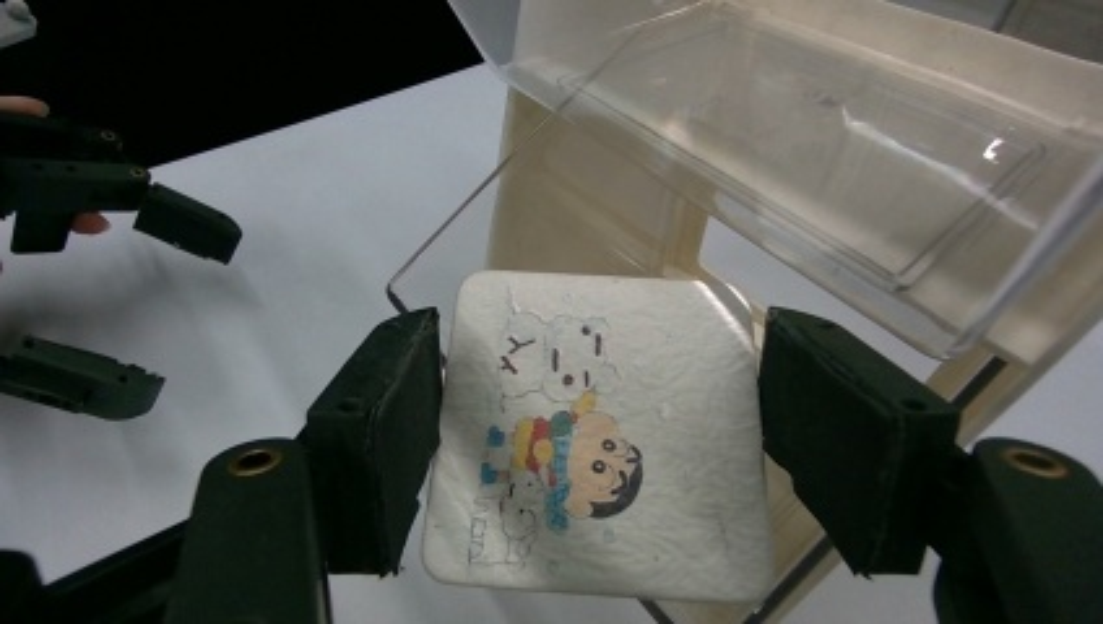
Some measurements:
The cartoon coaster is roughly 0.050 m across.
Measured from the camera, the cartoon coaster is 0.085 m away.
